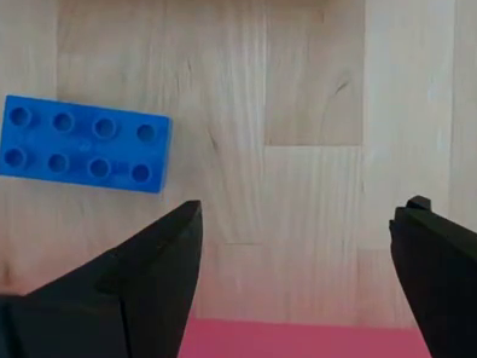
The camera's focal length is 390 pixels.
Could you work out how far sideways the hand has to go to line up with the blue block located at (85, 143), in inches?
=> Approximately 3.0 inches left.
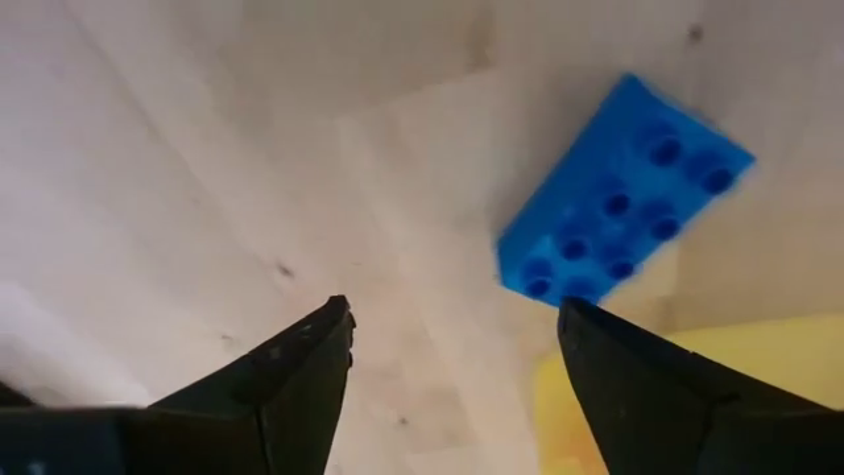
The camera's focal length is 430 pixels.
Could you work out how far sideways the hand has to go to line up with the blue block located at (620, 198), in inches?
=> Approximately 1.5 inches right.
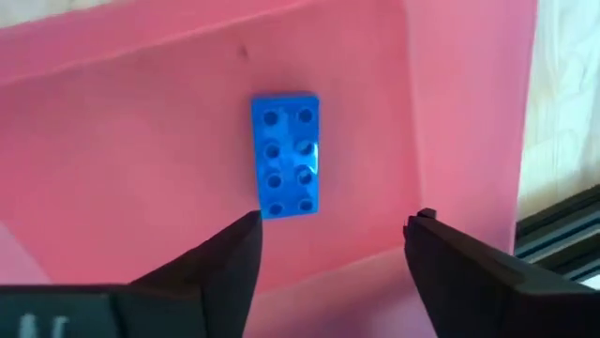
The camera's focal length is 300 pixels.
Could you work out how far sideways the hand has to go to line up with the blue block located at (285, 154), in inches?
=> Approximately 0.7 inches left.
